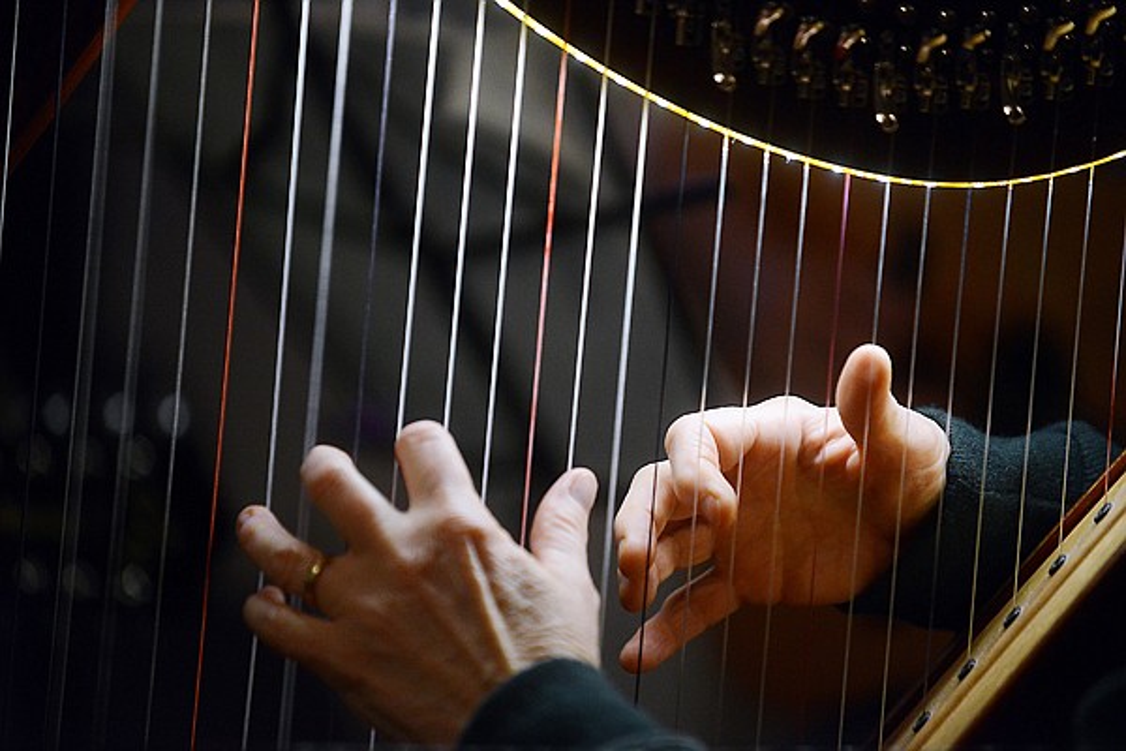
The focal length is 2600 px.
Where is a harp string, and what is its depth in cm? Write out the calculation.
Pixel: (702, 398)
Opposite edges: (680, 714), (725, 139)
Apparent size = √((725 − 680)² + (714 − 139)²) = 577 px
Actual size ≈ 23.0 cm
Depth = focal length × actual size ÷ apparent size = 2600 × 23.0 ÷ 577 = 103.6 cm
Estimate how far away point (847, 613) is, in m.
1.15
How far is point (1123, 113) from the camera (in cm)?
108.8
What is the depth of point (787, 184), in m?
1.08
